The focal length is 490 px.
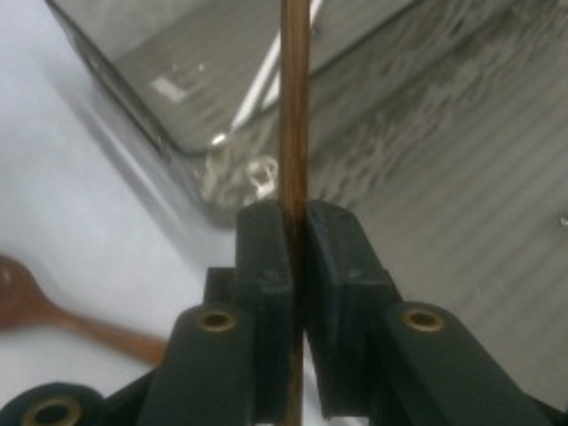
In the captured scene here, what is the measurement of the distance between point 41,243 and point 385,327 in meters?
0.241

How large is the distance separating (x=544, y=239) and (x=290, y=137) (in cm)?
20.6

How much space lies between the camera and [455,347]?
0.065m

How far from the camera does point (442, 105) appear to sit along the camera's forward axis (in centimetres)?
28.3

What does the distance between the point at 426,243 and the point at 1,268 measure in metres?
0.214

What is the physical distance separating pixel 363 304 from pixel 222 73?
255mm

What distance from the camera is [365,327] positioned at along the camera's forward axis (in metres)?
0.074

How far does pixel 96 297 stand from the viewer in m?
0.246

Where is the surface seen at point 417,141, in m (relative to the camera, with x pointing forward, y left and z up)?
(0.273, -0.072, 0.039)

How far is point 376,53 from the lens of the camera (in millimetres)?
221

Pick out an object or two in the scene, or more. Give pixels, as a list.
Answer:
- brown chopstick [290, 105]

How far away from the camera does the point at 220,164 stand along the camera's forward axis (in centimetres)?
20.1

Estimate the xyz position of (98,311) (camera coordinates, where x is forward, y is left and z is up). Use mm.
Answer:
(243, 94, -50)

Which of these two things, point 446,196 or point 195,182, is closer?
point 195,182

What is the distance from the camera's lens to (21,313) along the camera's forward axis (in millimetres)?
231

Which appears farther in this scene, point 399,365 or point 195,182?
point 195,182

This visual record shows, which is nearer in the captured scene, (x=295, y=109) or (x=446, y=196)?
(x=295, y=109)

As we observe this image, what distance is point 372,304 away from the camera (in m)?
0.074
